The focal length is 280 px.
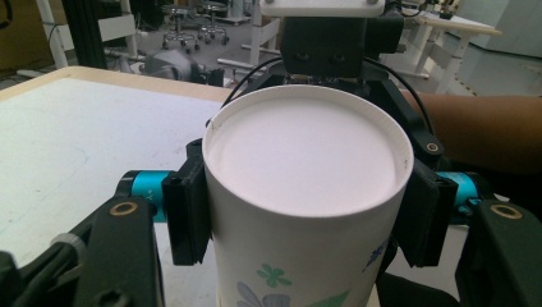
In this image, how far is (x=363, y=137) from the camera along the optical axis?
9.3 cm

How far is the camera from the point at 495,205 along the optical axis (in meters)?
0.069

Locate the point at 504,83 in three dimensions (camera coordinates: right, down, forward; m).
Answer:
(2.762, -0.824, 3.262)

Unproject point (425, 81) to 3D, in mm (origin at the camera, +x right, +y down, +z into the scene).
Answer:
(1725, -809, 3094)

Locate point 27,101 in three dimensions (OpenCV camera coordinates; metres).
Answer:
(-0.364, -0.077, 0.411)

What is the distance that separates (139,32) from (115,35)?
1.052 m

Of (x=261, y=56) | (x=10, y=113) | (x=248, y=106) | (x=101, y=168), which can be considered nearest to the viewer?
(x=248, y=106)

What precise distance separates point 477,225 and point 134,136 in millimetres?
382

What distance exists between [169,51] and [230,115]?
2.088m

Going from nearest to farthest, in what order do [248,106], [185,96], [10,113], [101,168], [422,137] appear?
1. [248,106]
2. [422,137]
3. [101,168]
4. [10,113]
5. [185,96]

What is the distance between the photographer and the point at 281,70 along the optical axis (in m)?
0.170

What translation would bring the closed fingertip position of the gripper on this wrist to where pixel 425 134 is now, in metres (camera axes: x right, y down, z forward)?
(0.068, -0.017, 0.026)

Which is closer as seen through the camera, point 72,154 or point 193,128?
point 72,154

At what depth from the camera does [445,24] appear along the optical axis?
2.259m

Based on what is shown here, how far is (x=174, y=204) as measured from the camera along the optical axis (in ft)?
0.251

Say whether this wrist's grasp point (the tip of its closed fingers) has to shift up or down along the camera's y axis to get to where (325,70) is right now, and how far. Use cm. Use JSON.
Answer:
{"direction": "up", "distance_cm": 5.1}

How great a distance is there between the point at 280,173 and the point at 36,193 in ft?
0.971

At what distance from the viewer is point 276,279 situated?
0.080 m

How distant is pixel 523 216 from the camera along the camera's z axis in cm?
6.6

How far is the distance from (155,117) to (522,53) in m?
5.943

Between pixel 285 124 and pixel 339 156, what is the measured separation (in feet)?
0.075

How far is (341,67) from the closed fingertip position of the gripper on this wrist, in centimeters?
6.5

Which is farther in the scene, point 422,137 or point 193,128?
point 193,128

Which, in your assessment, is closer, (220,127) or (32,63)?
(220,127)

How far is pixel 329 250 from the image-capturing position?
72mm

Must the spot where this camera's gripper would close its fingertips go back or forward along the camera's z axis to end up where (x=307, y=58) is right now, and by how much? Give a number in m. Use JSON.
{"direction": "forward", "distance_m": 0.027}

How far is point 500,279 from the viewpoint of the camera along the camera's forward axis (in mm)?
54
